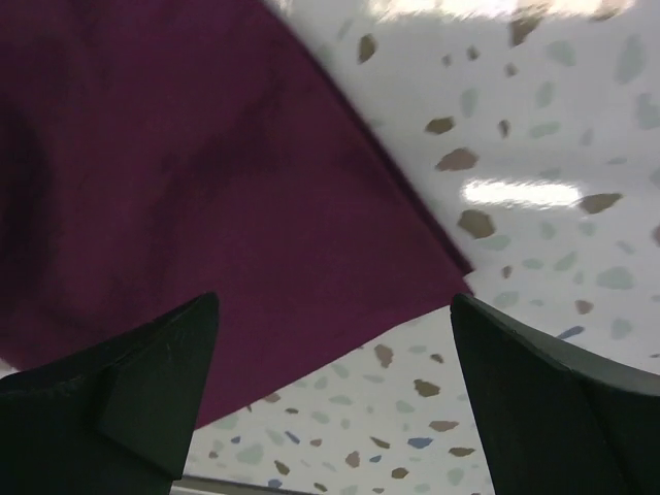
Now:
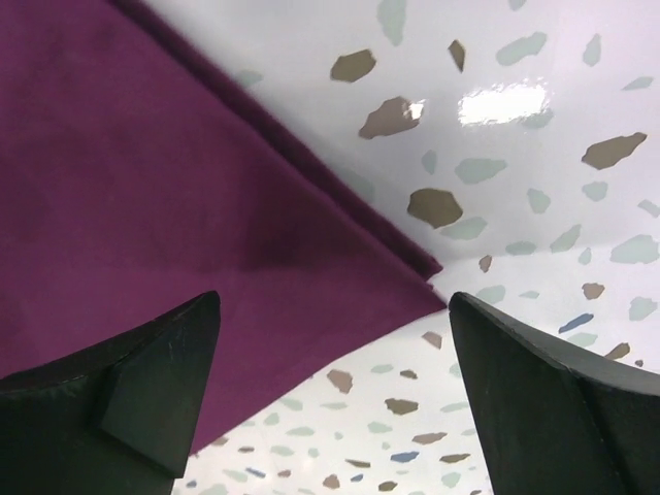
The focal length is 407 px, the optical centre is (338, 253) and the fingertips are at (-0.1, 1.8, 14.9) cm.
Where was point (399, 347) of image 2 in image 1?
[434, 330]
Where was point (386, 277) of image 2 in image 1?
[434, 269]
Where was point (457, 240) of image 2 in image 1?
[488, 250]
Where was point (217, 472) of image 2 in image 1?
[260, 431]
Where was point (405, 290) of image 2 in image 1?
[447, 279]
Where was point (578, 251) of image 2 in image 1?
[573, 272]
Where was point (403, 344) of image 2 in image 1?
[438, 329]
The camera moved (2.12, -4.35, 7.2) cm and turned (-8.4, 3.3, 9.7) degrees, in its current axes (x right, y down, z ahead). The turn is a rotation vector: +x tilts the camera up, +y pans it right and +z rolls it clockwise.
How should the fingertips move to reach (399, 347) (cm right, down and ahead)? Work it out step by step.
In image 1: (434, 330)
Lens distortion: small
Without the rotation = (434, 330) rotated by (8.4, -3.3, -9.7) degrees = (415, 254)
Disparity in y = 254 - 347 = -93 px
Pixels from centre = 254 - 253 = 1 px
Depth = (focal length * move down - pixels from centre * move ahead) / disparity = (407 * (-4.35) - 1 * 7.2) / (-93) = (-1770.45 - 7.2) / (-93) = -1777.65 / (-93) = 19.1 cm
Right of the camera = (x - centre x) * depth / focal length = (399 - 338) * 19.1 / 407 = 2.9 cm
Down from the camera = (y - centre y) * depth / focal length = (347 - 253) * 19.1 / 407 = 4.4 cm
From the fingertips = (right, down, depth) - fingertips = (2.9, 4.4, 19.1) - (-0.1, 1.8, 14.9) = (3.0, 2.6, 4.2) cm
Between the fingers? no
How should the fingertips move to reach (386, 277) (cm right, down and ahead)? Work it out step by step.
In image 1: (434, 269)
Lens distortion: small
Without the rotation = (434, 269) rotated by (8.4, -3.3, -9.7) degrees = (407, 195)
Disparity in y = 195 - 277 = -82 px
Pixels from centre = 195 - 253 = -58 px
Depth = (focal length * move down - pixels from centre * move ahead) / disparity = (407 * (-4.35) - (-58) * 7.2) / (-82) = (-1770.45 - (-417.6)) / (-82) = -1352.85 / (-82) = 16.5 cm
Right of the camera = (x - centre x) * depth / focal length = (386 - 338) * 16.5 / 407 = 1.9 cm
Down from the camera = (y - centre y) * depth / focal length = (277 - 253) * 16.5 / 407 = 1.0 cm
From the fingertips = (right, down, depth) - fingertips = (1.9, 1.0, 16.5) - (-0.1, 1.8, 14.9) = (2.0, -0.8, 1.6) cm
Between the fingers? no
